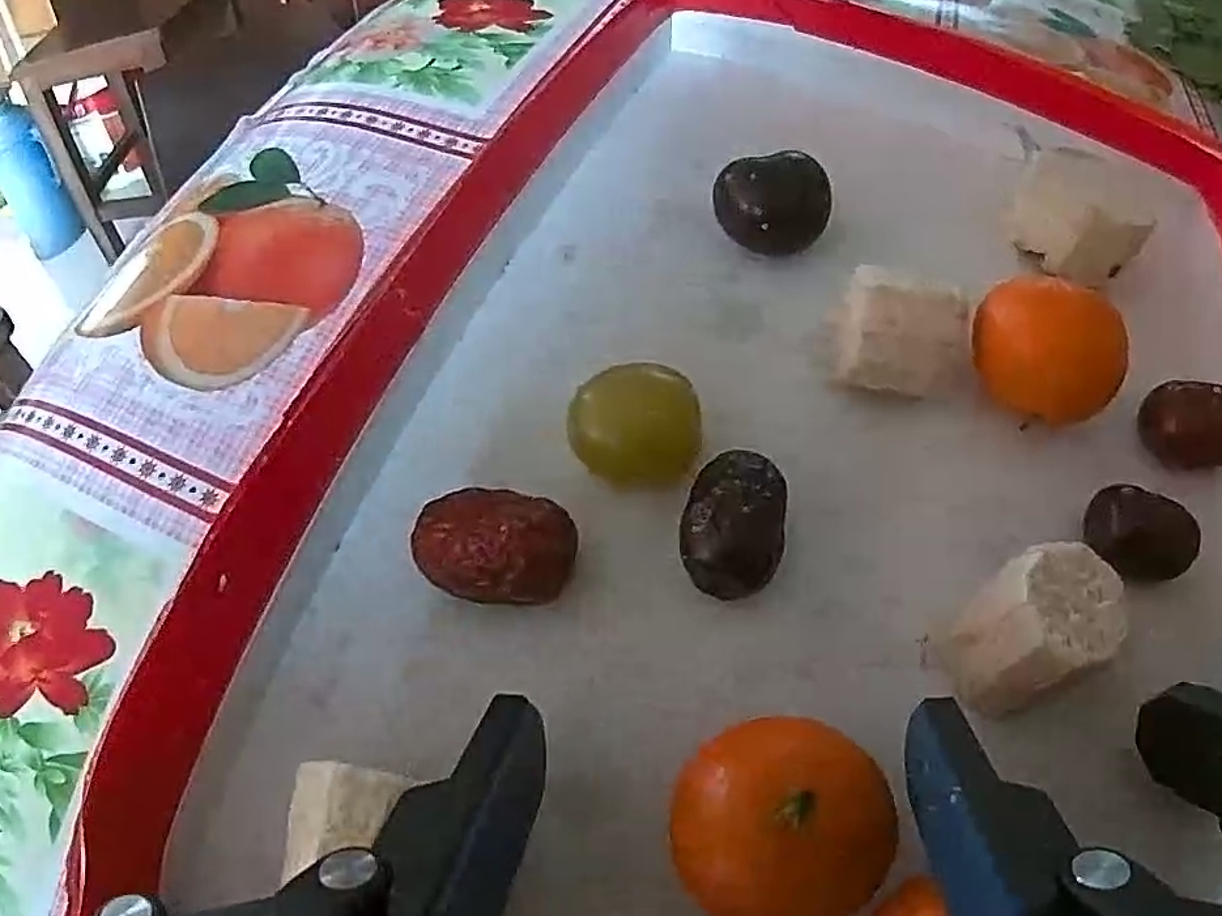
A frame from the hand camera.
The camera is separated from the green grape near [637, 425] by 145 millimetres.
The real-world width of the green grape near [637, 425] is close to 25 millimetres.
